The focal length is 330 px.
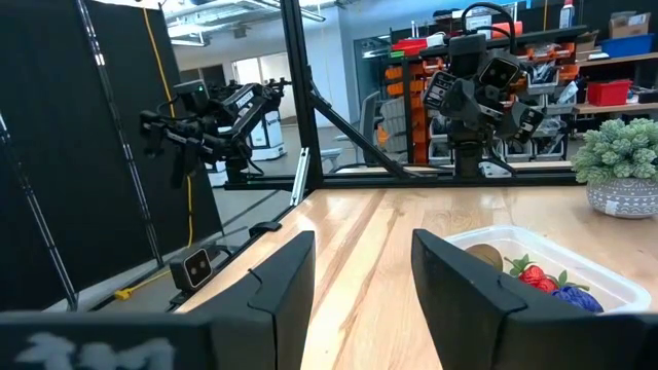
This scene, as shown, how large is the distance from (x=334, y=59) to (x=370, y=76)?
611mm

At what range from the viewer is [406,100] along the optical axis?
8.697 ft

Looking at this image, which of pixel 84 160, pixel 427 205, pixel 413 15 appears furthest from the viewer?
pixel 413 15

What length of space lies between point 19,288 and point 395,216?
2.285 metres

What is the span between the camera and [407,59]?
8.416 feet

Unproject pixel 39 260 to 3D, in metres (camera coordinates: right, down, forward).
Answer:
(-1.687, 0.425, 1.911)

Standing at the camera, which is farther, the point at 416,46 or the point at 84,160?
the point at 416,46

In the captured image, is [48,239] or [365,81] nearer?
[48,239]

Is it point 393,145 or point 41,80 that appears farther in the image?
point 393,145

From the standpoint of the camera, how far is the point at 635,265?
15.29 inches

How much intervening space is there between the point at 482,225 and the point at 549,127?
190.9 centimetres

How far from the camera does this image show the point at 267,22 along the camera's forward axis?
15.391 ft

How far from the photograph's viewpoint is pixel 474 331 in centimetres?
6.7

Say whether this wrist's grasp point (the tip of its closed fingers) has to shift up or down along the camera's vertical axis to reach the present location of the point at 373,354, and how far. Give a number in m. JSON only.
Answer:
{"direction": "down", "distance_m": 0.141}

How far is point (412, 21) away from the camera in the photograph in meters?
4.735

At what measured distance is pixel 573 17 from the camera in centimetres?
209.1

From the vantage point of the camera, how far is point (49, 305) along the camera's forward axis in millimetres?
1964

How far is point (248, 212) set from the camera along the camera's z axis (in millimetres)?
3229

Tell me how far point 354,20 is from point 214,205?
3.600m

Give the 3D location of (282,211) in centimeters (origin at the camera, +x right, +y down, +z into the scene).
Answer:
(-10.3, 5.1, 71.8)

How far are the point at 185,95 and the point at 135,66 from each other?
1.785 m

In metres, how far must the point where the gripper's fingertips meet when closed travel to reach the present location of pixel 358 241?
0.441

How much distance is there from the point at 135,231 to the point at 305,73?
6.892 ft

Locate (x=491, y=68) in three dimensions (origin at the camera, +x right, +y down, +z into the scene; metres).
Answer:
(0.250, -0.184, 0.511)

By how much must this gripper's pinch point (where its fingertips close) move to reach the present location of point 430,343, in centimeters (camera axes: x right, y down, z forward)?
(8.6, 13.2, 21.0)

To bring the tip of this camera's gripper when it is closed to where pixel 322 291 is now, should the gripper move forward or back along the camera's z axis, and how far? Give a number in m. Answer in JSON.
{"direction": "forward", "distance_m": 0.316}

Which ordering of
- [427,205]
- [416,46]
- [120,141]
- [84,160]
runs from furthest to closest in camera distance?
[416,46], [120,141], [84,160], [427,205]
